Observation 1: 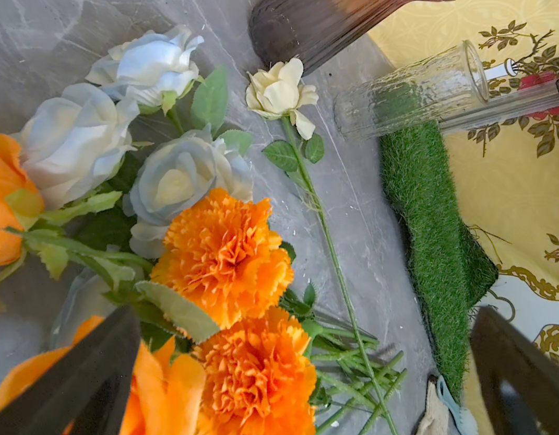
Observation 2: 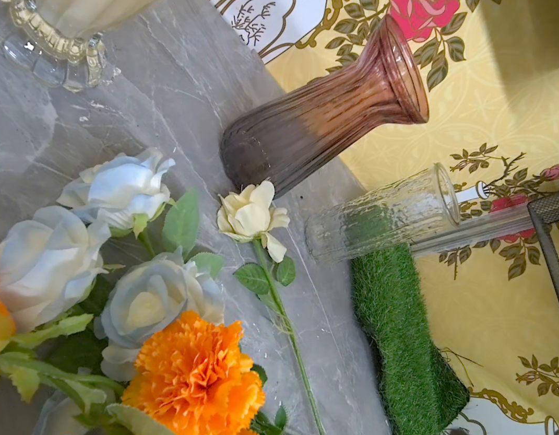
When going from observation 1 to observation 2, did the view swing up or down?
up
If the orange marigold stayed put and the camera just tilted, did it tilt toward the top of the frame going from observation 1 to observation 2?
yes
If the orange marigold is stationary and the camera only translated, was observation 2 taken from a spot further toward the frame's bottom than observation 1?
no
